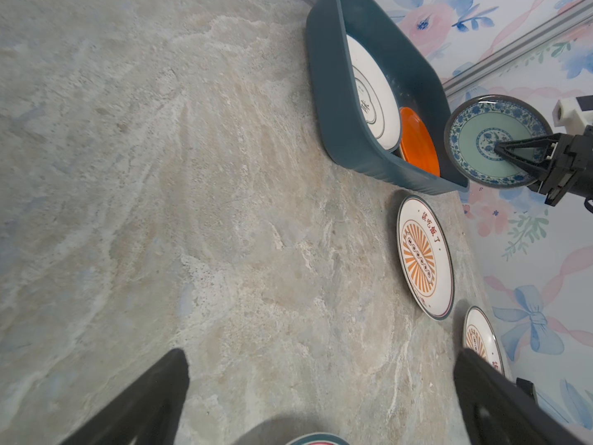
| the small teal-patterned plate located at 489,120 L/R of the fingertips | right |
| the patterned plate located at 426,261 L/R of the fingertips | right |
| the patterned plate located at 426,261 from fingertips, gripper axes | 0.169 m to the right; 0.192 m down; 0.299 m forward |
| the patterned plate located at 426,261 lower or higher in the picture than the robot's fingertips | higher |
